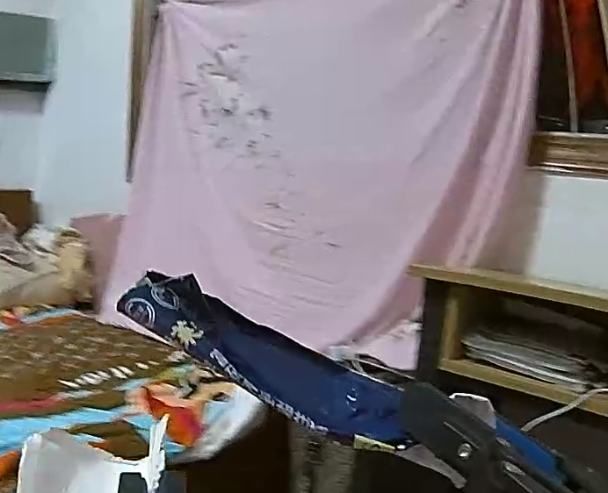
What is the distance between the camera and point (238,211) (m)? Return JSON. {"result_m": 1.61}
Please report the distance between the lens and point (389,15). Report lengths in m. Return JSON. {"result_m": 1.29}
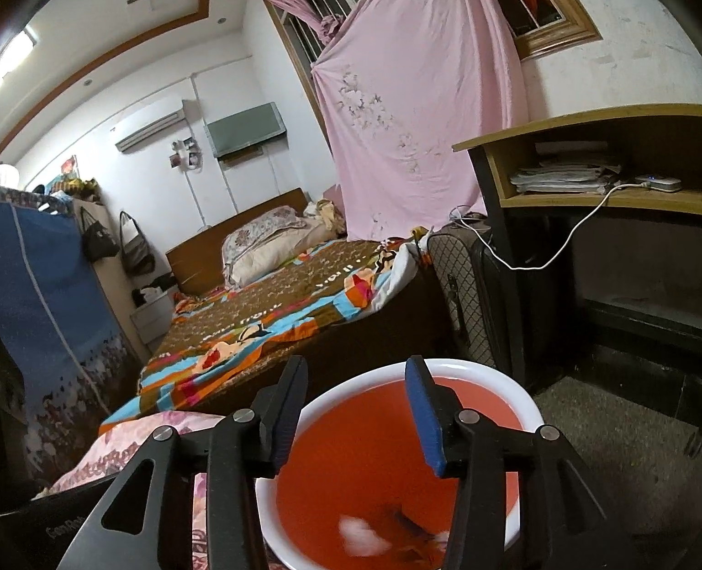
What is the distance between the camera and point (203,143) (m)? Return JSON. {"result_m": 2.19}
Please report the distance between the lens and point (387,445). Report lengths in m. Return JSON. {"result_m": 0.33}
